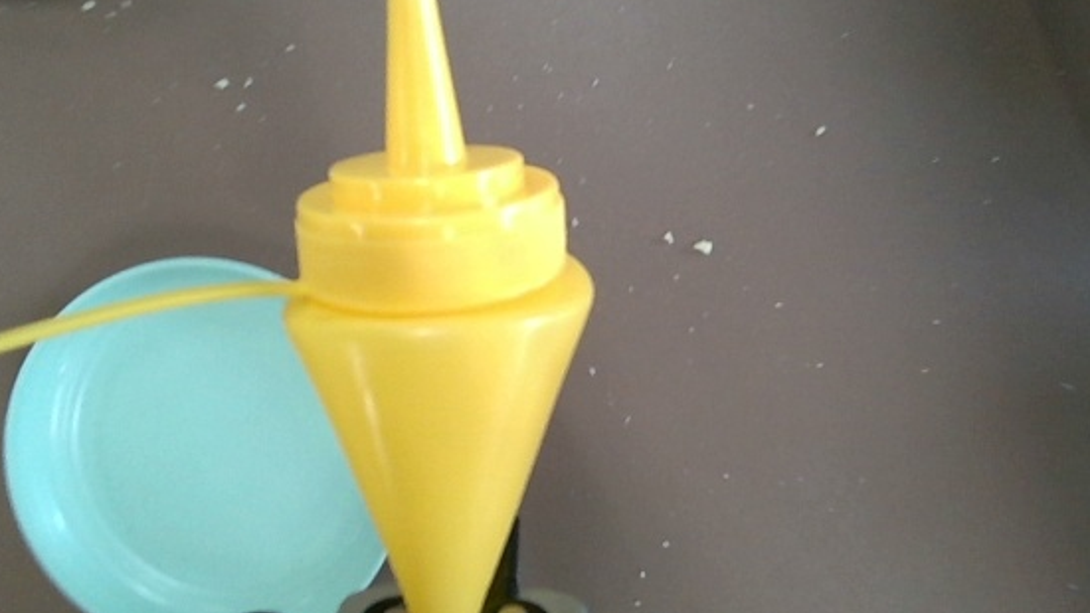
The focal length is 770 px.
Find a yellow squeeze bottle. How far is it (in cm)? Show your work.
Pixel: (438, 313)
Edges: (318, 387), (592, 295)
Span in the image = √((592 − 318)² + (387 − 295)²) = 289 px
Real span ≈ 4.0 cm
Distance = focal length × real span ÷ span in the image = 770 × 4.0 ÷ 289 = 10.7 cm
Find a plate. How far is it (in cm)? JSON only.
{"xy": [182, 491], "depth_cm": 39.1}
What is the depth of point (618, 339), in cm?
37.6
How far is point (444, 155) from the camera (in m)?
0.104
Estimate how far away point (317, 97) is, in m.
0.373
